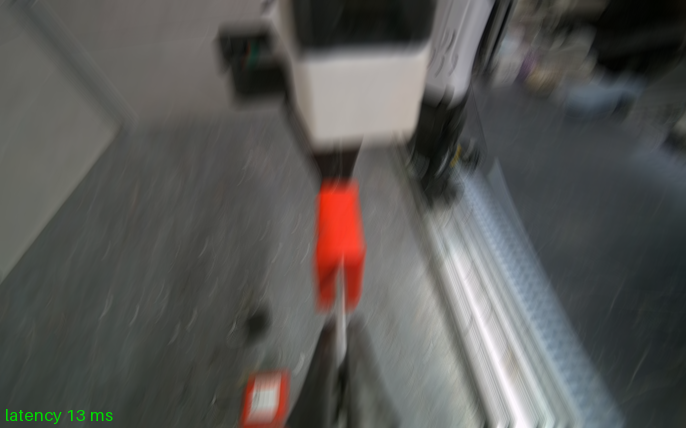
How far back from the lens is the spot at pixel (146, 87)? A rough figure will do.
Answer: ~64 centimeters
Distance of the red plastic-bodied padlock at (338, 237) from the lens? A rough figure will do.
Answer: ~10 centimeters
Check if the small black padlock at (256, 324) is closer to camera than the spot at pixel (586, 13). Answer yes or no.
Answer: yes
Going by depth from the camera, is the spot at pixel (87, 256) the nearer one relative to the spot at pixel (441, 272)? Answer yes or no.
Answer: no
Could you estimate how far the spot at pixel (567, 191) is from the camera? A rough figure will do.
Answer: ~42 centimeters
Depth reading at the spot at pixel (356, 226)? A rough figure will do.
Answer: ~11 centimeters
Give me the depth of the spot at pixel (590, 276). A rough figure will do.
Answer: ~34 centimeters
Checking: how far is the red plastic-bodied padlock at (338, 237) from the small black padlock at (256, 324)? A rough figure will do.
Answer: ~28 centimeters
